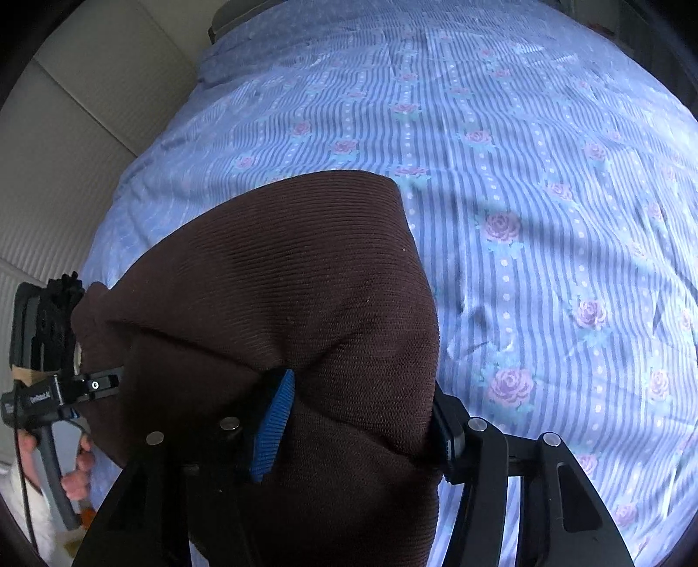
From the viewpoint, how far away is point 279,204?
0.350ft

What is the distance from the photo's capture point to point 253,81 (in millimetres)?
347

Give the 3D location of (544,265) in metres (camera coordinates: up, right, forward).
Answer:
(0.018, 0.102, 0.116)

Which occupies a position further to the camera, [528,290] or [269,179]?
[269,179]

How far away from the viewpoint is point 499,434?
0.068 meters

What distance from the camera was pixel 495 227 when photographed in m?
0.131

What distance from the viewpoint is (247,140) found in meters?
0.245

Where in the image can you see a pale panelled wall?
(79,131)

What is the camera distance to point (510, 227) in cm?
12.8

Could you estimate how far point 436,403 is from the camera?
91 millimetres

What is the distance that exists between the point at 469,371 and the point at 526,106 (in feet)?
0.735

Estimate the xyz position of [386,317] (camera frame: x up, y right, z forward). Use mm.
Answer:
(-7, 13, 101)

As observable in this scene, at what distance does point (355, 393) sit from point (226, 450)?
0.049 metres

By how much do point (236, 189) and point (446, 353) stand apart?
0.218m

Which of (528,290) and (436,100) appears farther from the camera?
(436,100)

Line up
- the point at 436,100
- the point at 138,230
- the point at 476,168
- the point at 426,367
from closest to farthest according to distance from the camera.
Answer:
the point at 426,367, the point at 476,168, the point at 436,100, the point at 138,230

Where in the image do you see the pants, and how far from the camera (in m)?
(284, 271), 0.106 m

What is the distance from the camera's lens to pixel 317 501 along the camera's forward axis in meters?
0.075

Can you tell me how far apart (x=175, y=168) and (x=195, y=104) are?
51.1 cm
